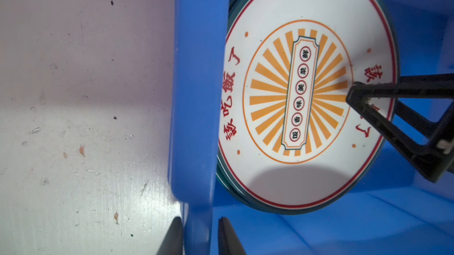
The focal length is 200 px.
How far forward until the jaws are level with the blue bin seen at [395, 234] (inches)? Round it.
2
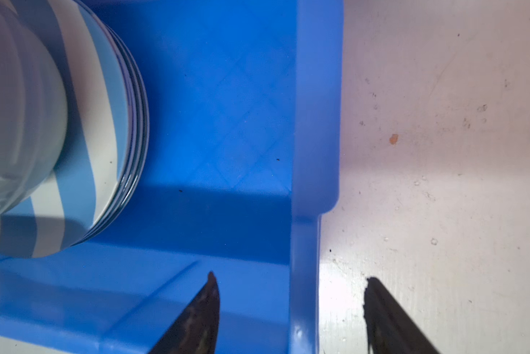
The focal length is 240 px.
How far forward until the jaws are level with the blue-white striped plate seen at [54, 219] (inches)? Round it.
4
